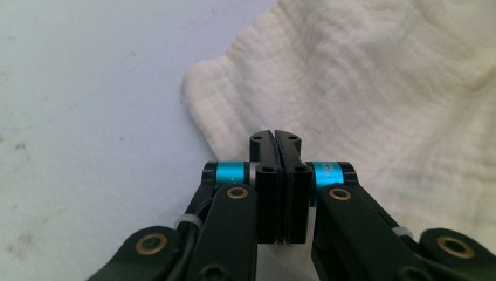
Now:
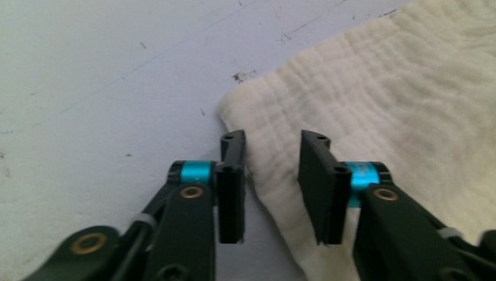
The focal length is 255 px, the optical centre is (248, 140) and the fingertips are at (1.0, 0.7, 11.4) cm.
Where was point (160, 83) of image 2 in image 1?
[147, 81]
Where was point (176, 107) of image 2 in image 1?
[159, 98]
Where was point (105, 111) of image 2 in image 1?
[103, 107]
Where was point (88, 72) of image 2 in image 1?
[89, 76]
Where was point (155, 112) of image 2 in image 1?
[142, 104]
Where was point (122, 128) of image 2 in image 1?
[116, 118]
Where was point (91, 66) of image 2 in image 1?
[91, 72]
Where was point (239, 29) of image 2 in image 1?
[212, 33]
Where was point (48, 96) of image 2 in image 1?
[57, 97]
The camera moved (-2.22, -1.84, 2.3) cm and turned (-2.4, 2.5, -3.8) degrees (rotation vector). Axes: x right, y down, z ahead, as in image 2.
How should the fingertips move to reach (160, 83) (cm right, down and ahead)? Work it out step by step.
In image 1: (147, 81)
Lens distortion: small
With the camera's turn undone = (147, 81) rotated by (2.4, -2.5, 3.8) degrees = (137, 61)
Disparity in x = 137 - 160 = -23 px
Pixels from centre = 137 - 248 = -111 px
Depth = (focal length * move right - pixels from centre * move ahead) / disparity = (255 * (-2.22) - (-111) * 2.3) / (-23) = (-566.1 - (-255.3)) / (-23) = -310.8 / (-23) = 13.5 cm
Right of the camera = (x - centre x) * depth / focal length = (160 - 248) * 13.5 / 255 = -4.7 cm
Down from the camera = (y - centre y) * depth / focal length = (83 - 140) * 13.5 / 255 = -3.0 cm
Offset = (right, down, depth) - fingertips = (-4.7, -3.0, 13.5) - (1.0, 0.7, 11.4) = (-5.7, -3.7, 2.1) cm
Between the fingers? no
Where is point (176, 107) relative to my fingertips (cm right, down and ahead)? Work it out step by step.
In image 1: (159, 98)
Lens distortion: small
With the camera's turn undone = (159, 98) rotated by (2.4, -2.5, 3.8) degrees = (149, 80)
Disparity in x = 149 - 176 = -27 px
Pixels from centre = 149 - 248 = -99 px
Depth = (focal length * move right - pixels from centre * move ahead) / disparity = (255 * (-2.22) - (-99) * 2.3) / (-27) = (-566.1 - (-227.7)) / (-27) = -338.4 / (-27) = 12.5 cm
Right of the camera = (x - centre x) * depth / focal length = (176 - 248) * 12.5 / 255 = -3.5 cm
Down from the camera = (y - centre y) * depth / focal length = (107 - 140) * 12.5 / 255 = -1.6 cm
Offset = (right, down, depth) - fingertips = (-3.5, -1.6, 12.5) - (1.0, 0.7, 11.4) = (-4.5, -2.3, 1.1) cm
Between the fingers? no
